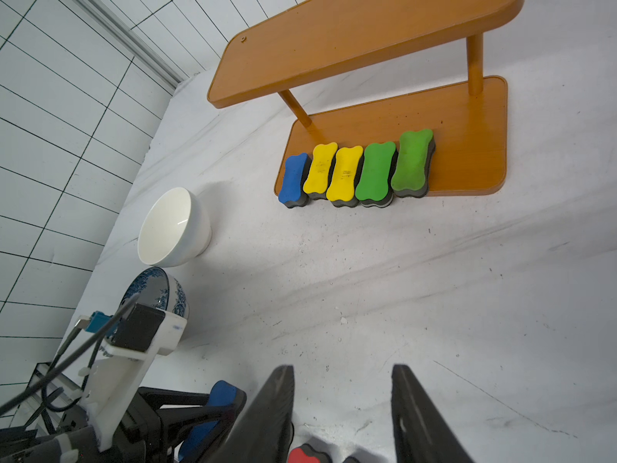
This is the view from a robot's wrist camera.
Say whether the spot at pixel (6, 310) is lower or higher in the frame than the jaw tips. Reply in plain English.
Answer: The spot at pixel (6, 310) is higher in the frame.
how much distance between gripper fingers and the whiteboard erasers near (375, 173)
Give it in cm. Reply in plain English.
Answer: Measured from the fingertips, the whiteboard erasers near (375, 173) are 23.3 cm away.
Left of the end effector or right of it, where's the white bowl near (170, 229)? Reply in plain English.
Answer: The white bowl near (170, 229) is positioned to the gripper's left.
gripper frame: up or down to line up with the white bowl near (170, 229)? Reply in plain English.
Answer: In the tool frame, the vertical direction toward the white bowl near (170, 229) is down.
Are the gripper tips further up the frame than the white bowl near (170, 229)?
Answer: No.
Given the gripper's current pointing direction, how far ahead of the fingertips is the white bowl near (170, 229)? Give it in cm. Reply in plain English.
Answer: Measured along the approach axis, the fingertips are short of the white bowl near (170, 229) by 32.2 cm.
